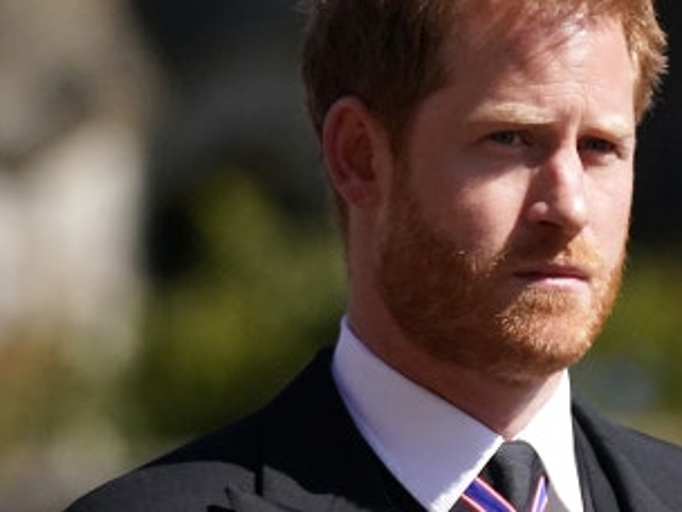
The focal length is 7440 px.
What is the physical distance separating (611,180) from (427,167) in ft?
0.64

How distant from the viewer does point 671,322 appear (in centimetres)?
2245

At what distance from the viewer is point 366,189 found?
26.0ft

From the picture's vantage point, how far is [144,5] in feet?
108

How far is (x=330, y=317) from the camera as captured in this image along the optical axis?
78.3 ft

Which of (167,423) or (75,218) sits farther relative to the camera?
(75,218)

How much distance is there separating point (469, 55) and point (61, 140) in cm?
2152

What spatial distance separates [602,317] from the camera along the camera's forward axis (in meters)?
7.77

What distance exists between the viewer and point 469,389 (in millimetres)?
7909

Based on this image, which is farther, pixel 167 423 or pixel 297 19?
pixel 297 19

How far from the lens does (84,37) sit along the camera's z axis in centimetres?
3018

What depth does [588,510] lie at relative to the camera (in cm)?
818

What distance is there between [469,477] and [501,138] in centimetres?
40

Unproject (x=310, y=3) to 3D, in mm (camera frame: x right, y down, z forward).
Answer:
(-33, -279, 8221)

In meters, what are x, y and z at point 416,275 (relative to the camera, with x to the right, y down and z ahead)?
(0.08, 0.02, 7.77)

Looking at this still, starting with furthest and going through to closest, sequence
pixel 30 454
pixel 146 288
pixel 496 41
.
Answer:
1. pixel 146 288
2. pixel 30 454
3. pixel 496 41

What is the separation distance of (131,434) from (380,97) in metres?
16.0

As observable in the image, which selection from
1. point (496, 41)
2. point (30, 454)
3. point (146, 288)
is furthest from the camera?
point (146, 288)

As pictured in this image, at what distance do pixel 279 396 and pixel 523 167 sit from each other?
589mm

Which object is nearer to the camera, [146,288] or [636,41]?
[636,41]

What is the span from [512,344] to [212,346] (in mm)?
16258

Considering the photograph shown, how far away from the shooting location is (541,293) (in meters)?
7.67

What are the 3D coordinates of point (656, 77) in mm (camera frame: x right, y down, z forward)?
(344, -195, 8128)
